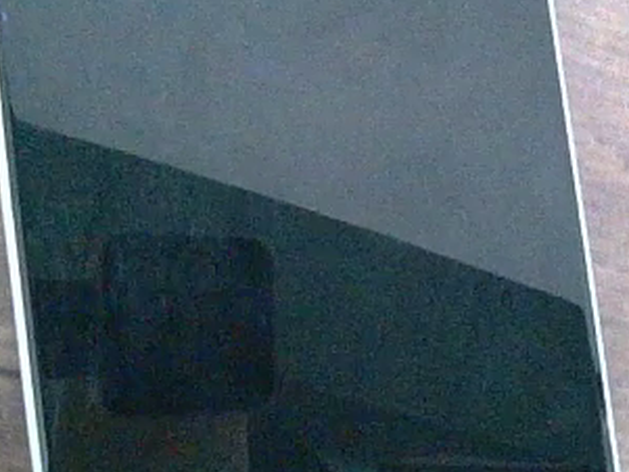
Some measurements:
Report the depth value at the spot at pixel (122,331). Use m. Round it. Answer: 0.09 m
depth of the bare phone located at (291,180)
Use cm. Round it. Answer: 10 cm
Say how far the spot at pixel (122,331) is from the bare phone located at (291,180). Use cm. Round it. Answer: 3 cm
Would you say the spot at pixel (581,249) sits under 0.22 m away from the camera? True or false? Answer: True
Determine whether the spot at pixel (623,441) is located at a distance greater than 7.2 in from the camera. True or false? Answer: False
